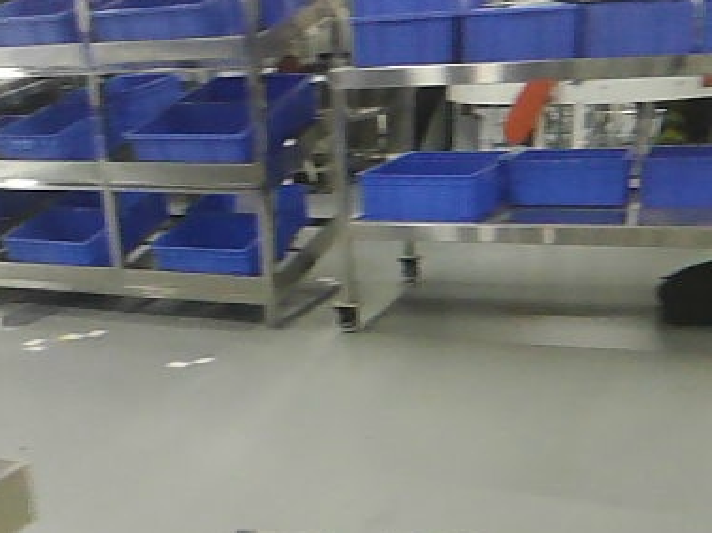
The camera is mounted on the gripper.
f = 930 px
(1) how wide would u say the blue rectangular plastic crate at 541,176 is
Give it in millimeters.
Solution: 186 mm.
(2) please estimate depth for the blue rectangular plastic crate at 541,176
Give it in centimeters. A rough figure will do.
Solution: 311 cm.
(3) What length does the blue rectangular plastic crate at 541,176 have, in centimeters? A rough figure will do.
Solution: 39 cm.
